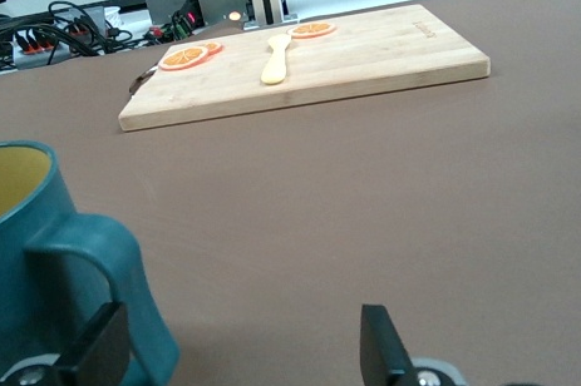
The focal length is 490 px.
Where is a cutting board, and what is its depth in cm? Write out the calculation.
Position in the image: (388, 49)
Edges: (140, 87), (463, 38)
Size in the image = √((463 - 140)² + (87 - 38)²) = 327 px
Actual size ≈ 32.7 cm
Depth = focal length × actual size / size in the image = 490 × 32.7 / 327 = 49.0 cm
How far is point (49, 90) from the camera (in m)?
0.62
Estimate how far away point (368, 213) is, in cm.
27.6
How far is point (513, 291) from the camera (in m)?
0.21
